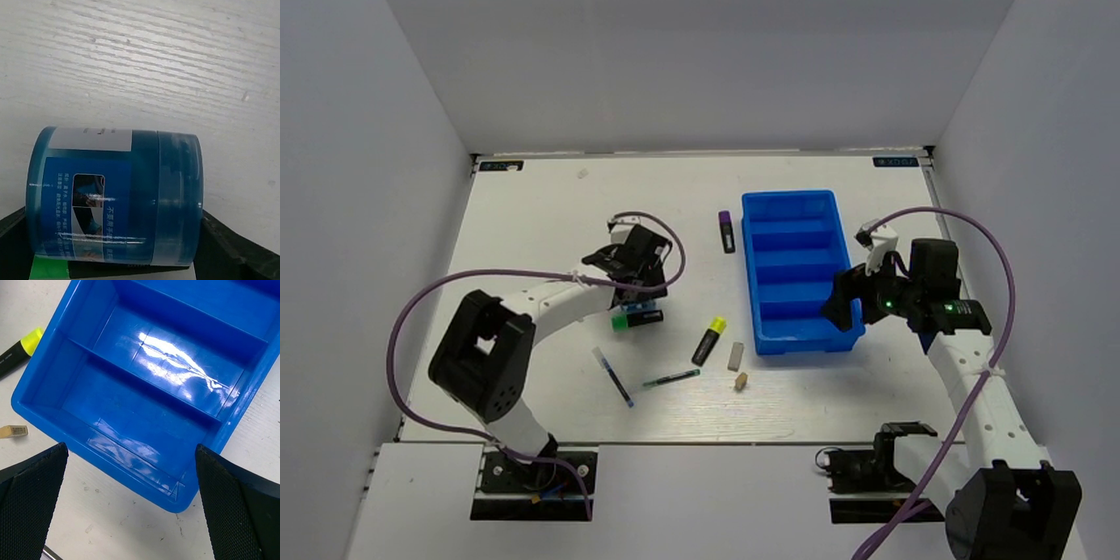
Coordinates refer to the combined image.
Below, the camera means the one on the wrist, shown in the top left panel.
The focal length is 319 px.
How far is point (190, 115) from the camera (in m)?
0.184
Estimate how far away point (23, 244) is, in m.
0.128
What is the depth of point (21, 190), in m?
0.193
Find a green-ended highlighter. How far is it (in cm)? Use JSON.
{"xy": [50, 267], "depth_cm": 18.9}
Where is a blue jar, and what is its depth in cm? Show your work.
Location: (115, 196)
Edges: (26, 193), (202, 202)
Apparent size = sqrt((202 - 26)^2 + (202 - 193)^2) = 176 px
Actual size ≈ 7.4 cm
Distance from the camera = focal length * actual size / apparent size = 319 * 7.4 / 176 = 13.4 cm
